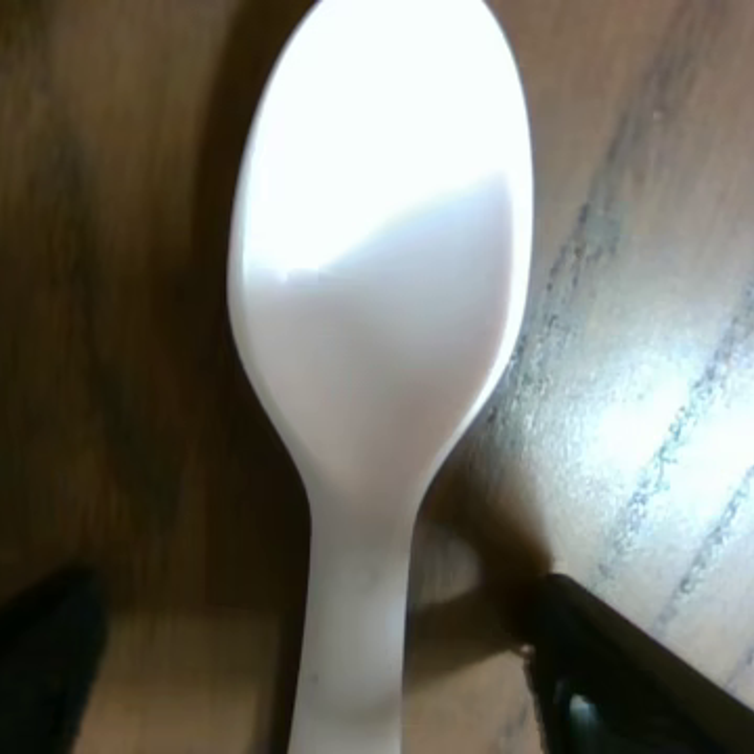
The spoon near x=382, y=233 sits 5 centimetres from the gripper's fingertips.
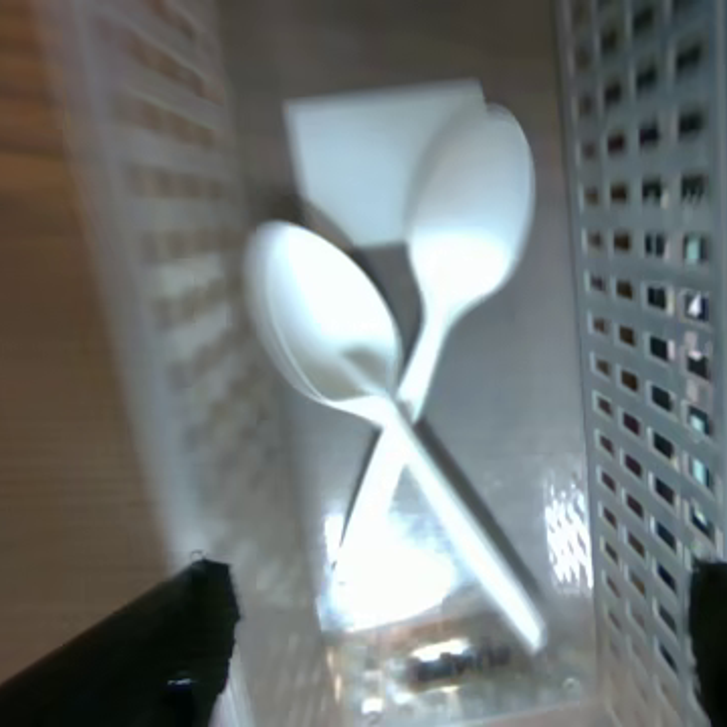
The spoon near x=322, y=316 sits 13 centimetres from the gripper's fingertips.
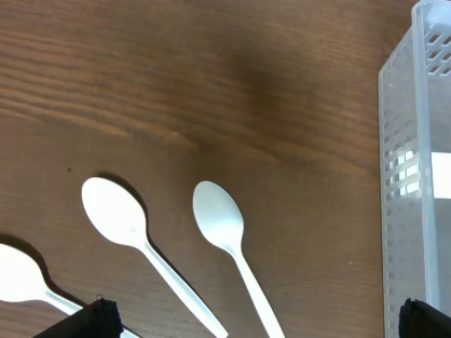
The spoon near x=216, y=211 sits 21 centimetres from the gripper's fingertips.
